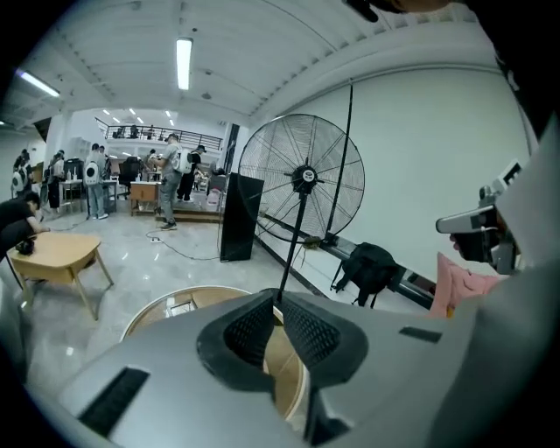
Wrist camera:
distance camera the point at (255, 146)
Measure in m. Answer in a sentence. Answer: That's 0.71 meters.
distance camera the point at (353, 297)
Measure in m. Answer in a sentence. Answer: That's 0.96 meters.
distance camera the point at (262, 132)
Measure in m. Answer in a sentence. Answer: That's 0.70 meters.
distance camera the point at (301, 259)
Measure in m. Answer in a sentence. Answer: That's 1.52 meters.
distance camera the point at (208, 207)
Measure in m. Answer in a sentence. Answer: That's 3.29 meters.
